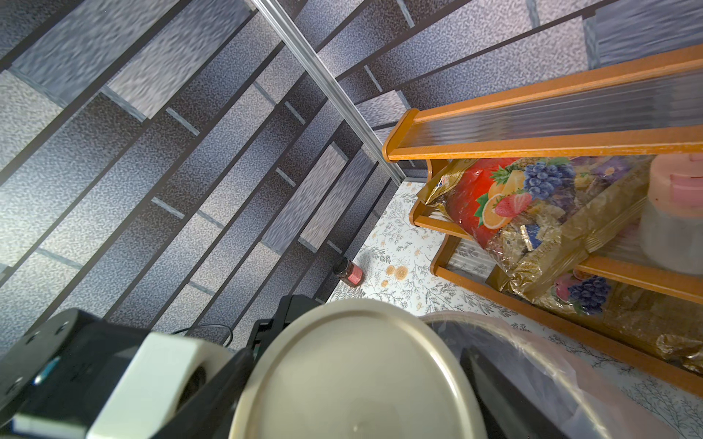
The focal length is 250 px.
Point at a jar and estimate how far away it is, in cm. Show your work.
Location: (350, 273)
Edge pixels: (335, 263), (362, 281)
Span in pixels = sqrt((362 - 335)^2 + (281 - 263)^2) = 32 px
Real span: about 9.1 cm
Depth = focal length * real span / span in pixels = 250 * 9.1 / 32 = 71.1 cm
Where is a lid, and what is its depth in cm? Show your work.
Location: (357, 372)
Edge pixels: (254, 369), (461, 369)
Span in pixels = 461 - 254 = 207 px
Real span: about 6.9 cm
Depth = focal length * real span / span in pixels = 250 * 6.9 / 207 = 8.3 cm
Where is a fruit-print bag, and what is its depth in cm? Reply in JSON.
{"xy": [540, 209], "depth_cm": 30.4}
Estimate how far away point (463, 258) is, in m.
0.563
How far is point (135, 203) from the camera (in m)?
0.534
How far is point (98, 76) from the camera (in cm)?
47.1
